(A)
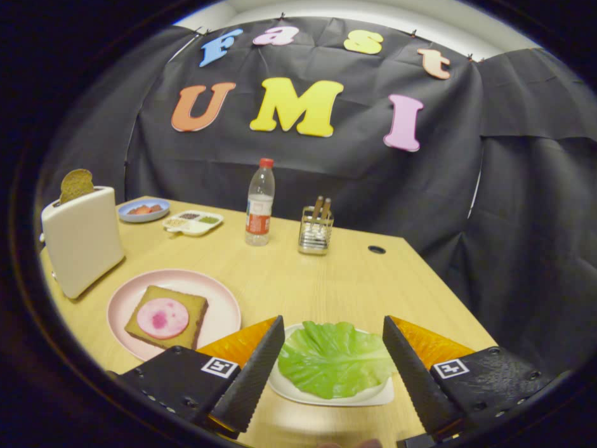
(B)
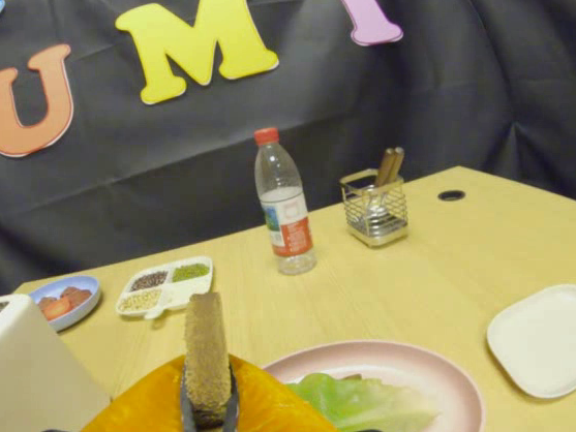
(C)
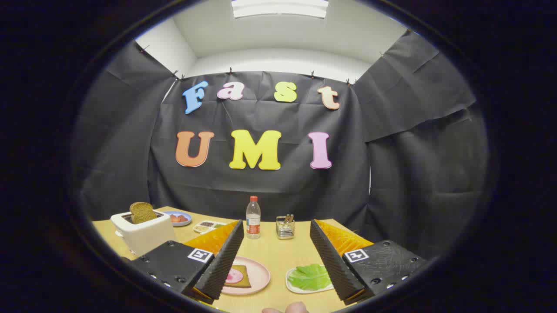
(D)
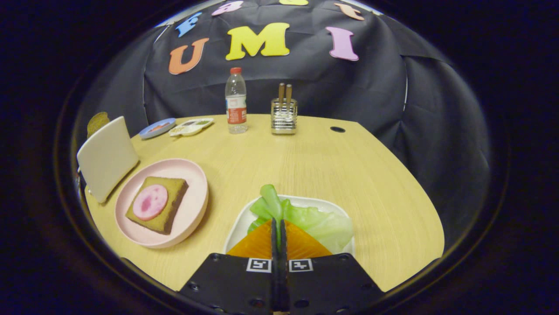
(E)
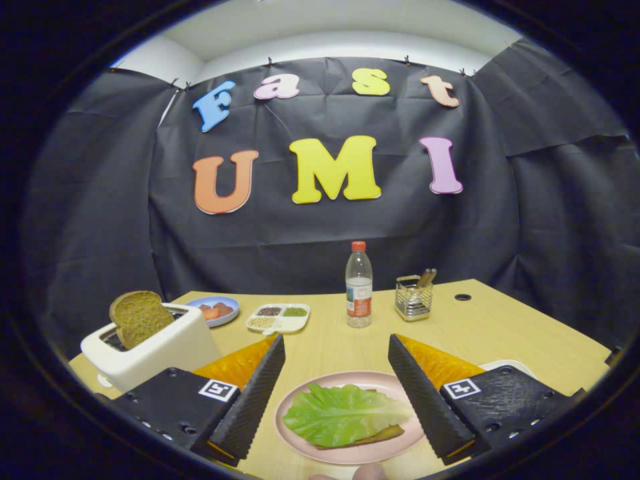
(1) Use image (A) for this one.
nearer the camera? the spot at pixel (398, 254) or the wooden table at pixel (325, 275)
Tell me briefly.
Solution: Closer: the wooden table at pixel (325, 275)
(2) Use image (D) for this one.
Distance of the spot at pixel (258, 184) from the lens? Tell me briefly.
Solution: Roughly 0.239 m.
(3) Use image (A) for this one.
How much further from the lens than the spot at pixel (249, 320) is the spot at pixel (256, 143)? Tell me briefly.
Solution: Roughly 0.511 m.
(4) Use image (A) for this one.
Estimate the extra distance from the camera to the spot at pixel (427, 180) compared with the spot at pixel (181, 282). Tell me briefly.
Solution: My estimate is 0.436 m.
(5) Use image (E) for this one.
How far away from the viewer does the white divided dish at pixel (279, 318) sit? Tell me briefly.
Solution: Somewhere near 0.532 m.
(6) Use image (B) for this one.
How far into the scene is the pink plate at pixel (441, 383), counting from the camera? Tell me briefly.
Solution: 0.215 m, roughly.
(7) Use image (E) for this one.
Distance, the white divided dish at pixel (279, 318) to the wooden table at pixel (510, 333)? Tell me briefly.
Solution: roughly 0.591 m
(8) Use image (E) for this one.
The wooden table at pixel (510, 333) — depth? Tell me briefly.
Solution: Close to 0.289 m.
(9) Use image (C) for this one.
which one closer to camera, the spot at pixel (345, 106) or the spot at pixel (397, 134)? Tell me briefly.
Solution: The spot at pixel (397, 134) is closer.
